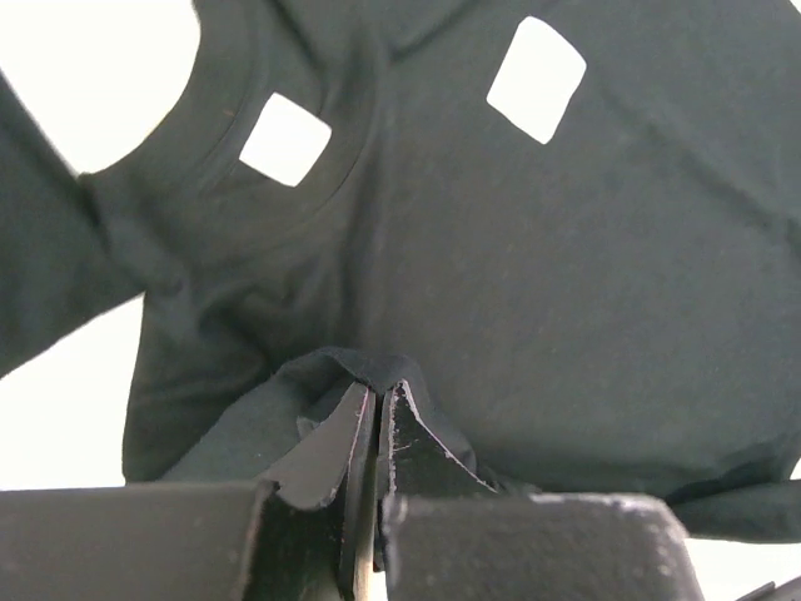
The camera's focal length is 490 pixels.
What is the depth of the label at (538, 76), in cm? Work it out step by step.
Real size: about 5.7 cm
Opposite edges: (514, 125), (559, 34)
Size in pixels = sqrt((559 - 514)^2 + (125 - 34)^2) = 102 px
Depth = focal length * real size / size in pixels = 490 * 5.7 / 102 = 27.4 cm
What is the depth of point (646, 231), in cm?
33.5
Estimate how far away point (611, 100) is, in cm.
29.8
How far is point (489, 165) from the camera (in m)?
0.28
